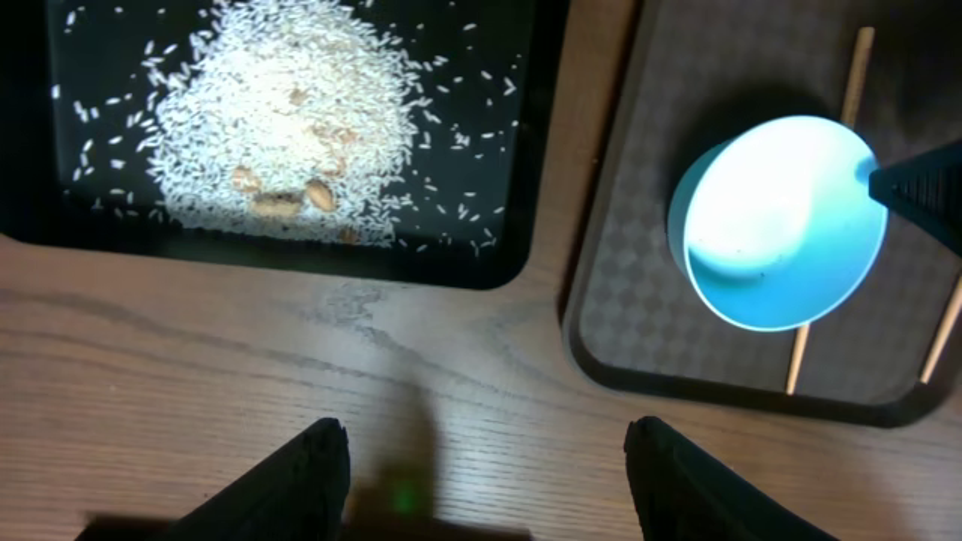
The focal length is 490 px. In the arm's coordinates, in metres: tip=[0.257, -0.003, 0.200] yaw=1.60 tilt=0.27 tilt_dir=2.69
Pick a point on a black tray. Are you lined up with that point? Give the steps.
Black tray: pixel (48, 218)
Where the gripper would land: (441, 252)
Offset right in the image ≈ -0.207 m
Offset up in the image ≈ 0.024 m
Image right, in the arm's axes = (cos(yaw), sin(yaw)) = (cos(1.60), sin(1.60)) = (-0.029, 1.000)
Image up, in the arm's axes = (-sin(yaw), cos(yaw)) = (-1.000, -0.029)
Move = offset right × image right + offset up × image up = -0.207 × (-0.029, 1.000) + 0.024 × (-1.000, -0.029) = (-0.018, -0.208) m
New position = tip + move = (0.257, -0.003) + (-0.018, -0.208) = (0.239, -0.211) m
Distance to move = √((-0.018)² + (-0.208)²) = 0.209 m
Lined up (within 0.02 m)? 0.209 ≥ 0.02, so no
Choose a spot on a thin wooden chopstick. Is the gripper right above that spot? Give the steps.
Thin wooden chopstick: pixel (866, 32)
Where the gripper would land: (441, 252)
Offset right in the image ≈ 0.258 m
Offset up in the image ≈ 0.134 m
Image right, in the arm's axes = (cos(yaw), sin(yaw)) = (cos(1.60), sin(1.60)) = (-0.029, 1.000)
Image up, in the arm's axes = (-sin(yaw), cos(yaw)) = (-1.000, -0.029)
Move = offset right × image right + offset up × image up = 0.258 × (-0.029, 1.000) + 0.134 × (-1.000, -0.029) = (-0.141, 0.254) m
New position = tip + move = (0.257, -0.003) + (-0.141, 0.254) = (0.116, 0.251) m
Distance to move = √((-0.141)² + 0.254²) = 0.291 m
Lined up (within 0.02 m)? 0.291 ≥ 0.02, so no
